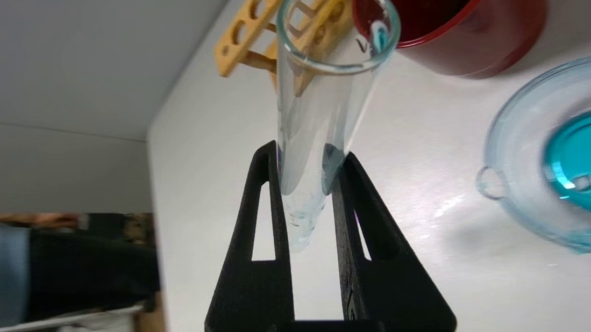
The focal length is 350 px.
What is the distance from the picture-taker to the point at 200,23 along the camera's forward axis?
21.26 inches

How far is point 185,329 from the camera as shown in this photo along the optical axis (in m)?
0.517

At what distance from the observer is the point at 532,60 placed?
0.713ft

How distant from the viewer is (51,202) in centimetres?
82.3

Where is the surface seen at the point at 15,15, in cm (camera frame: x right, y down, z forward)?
(-36.5, -19.6, 43.0)

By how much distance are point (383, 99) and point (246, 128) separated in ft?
0.665

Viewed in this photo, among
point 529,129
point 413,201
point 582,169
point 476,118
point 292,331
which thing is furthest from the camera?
point 413,201

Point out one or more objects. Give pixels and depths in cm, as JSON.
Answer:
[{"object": "container", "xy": [507, 134], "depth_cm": 22.4}, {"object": "dark-red cup", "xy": [454, 22], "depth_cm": 16.4}]

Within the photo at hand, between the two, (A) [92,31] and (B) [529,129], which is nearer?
(B) [529,129]

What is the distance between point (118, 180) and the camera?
844 mm

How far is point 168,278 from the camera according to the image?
1.903 ft

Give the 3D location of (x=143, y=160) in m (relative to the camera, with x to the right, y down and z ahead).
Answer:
(-0.363, -0.012, 0.808)

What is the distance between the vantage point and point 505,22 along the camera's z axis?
7.03 inches

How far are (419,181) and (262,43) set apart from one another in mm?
273

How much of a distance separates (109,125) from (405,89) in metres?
0.600

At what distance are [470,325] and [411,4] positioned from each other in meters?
0.213

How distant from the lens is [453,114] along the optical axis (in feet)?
0.821

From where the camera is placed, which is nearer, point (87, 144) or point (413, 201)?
point (413, 201)
